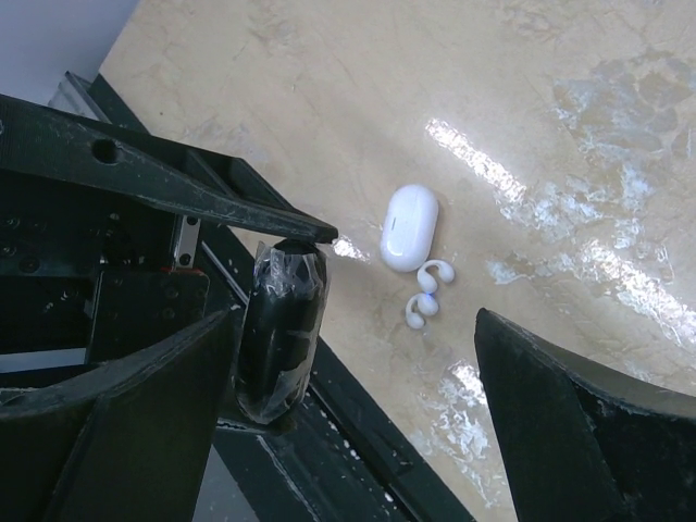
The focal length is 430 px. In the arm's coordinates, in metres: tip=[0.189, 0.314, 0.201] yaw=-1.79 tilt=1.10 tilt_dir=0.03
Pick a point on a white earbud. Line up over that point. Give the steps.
White earbud: pixel (429, 285)
Going straight down, the gripper lands at: (465, 331)
Offset right in the image ≈ -0.023 m
Offset up in the image ≈ 0.033 m
Image right, in the arm's axes = (cos(yaw), sin(yaw)) = (cos(-1.79), sin(-1.79)) = (-0.217, -0.976)
Image up, in the arm's axes = (-sin(yaw), cos(yaw)) = (0.976, -0.217)
Move = offset right × image right + offset up × image up = -0.023 × (-0.217, -0.976) + 0.033 × (0.976, -0.217) = (0.037, 0.015) m
Goal = tip + move = (0.189, 0.314) + (0.037, 0.015) = (0.226, 0.329) m
Length of the move = √(0.037² + 0.015²) = 0.040 m
Lined up before the move (within 0.02 m)? 0.040 ≥ 0.02, so no
